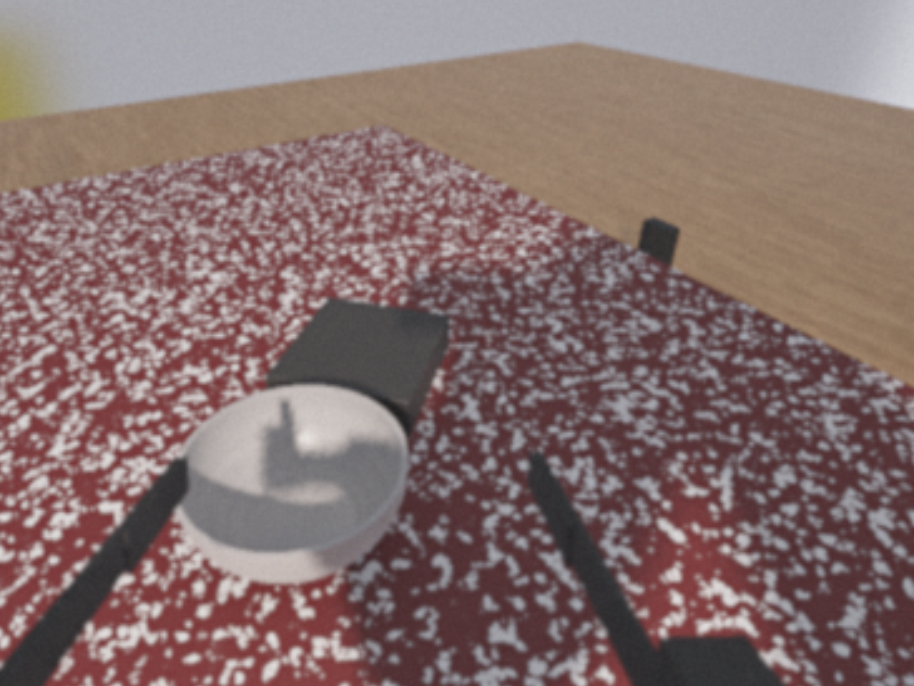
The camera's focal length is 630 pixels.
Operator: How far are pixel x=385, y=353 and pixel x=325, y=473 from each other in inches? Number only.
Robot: 3
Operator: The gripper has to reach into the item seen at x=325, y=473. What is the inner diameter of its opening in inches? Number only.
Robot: 4
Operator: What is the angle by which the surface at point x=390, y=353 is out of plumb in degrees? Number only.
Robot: 90
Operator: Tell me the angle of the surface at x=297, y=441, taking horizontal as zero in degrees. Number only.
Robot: 52
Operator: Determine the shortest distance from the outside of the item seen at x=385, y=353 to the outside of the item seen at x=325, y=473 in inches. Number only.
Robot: 1
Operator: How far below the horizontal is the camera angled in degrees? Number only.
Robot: 35
